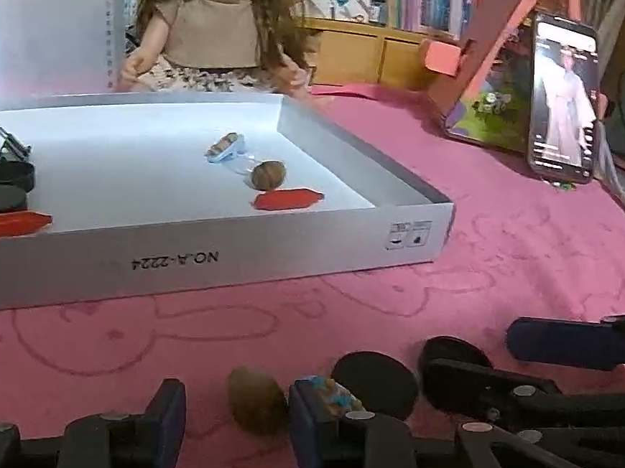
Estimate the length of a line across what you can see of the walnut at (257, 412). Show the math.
True size ≈ 2.3 cm
Edges: (255, 370), (259, 436)
Apparent size = √((259 - 255)² + (436 - 370)²) = 66 px
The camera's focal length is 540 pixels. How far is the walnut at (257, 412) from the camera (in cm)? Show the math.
Depth = focal length × true size / apparent size = 540 × 2.3 / 66 = 18.8 cm
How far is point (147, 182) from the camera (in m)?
0.333
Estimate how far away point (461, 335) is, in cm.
23.4
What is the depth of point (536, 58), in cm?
44.3
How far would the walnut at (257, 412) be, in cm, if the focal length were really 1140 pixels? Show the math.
Depth = focal length × true size / apparent size = 1140 × 2.3 / 66 = 39.7 cm
